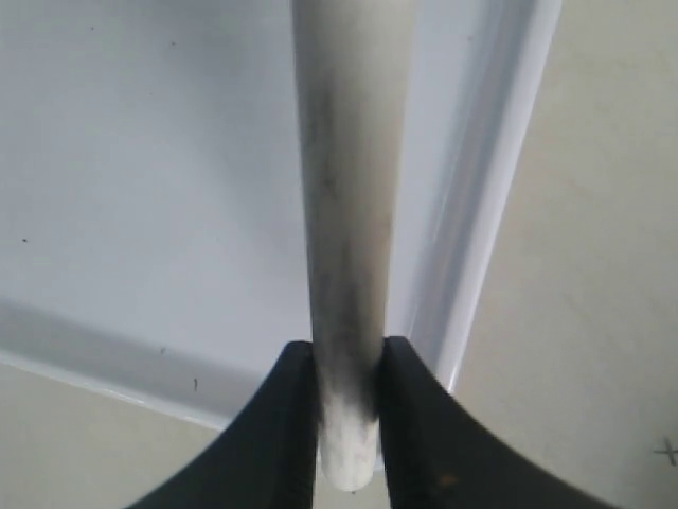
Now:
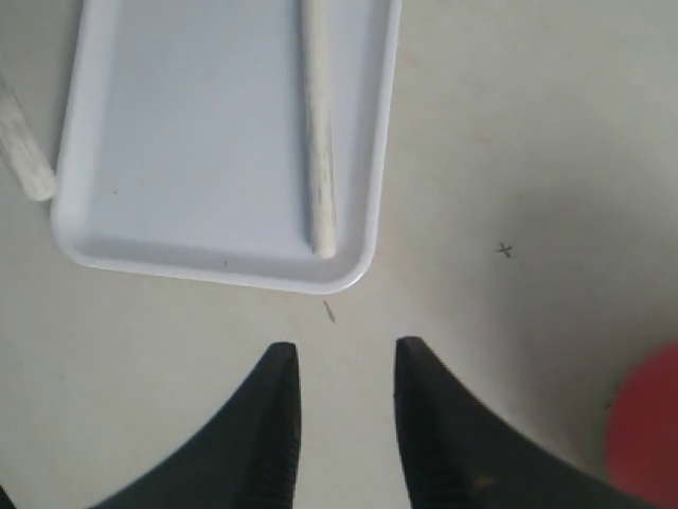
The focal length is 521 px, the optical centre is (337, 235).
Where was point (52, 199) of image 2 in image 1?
out of view
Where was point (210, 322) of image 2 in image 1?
[159, 445]
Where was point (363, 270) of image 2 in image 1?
hidden
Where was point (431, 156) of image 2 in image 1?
[545, 263]
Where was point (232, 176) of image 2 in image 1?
[194, 239]
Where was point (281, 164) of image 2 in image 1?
[275, 234]
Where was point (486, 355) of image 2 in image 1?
out of view
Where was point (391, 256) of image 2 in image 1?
hidden
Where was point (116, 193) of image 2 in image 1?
[15, 234]
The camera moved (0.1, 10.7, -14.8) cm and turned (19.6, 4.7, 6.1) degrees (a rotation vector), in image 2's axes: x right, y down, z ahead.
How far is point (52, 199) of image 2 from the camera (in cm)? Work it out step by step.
Same point in image 1: out of view, so can't triangulate
Depth by eye ≈ 32.7 cm
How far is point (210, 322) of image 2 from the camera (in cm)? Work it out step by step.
Same point in image 1: (159, 445)
Lens distortion: small
With the camera's turn undone = (159, 445) rotated by (-19.6, -4.7, -6.1) degrees = (99, 739)
Shift in y = 739 - 322 = 417 px
Pixels from centre = 739 - 235 = 504 px
Depth = (focal length · move down - pixels from centre · move ahead) / shift = (521 · 10.7 - 504 · (-14.8)) / 417 = (5574.7 - (-7459.2)) / 417 = 13033.9 / 417 = 31.3 cm
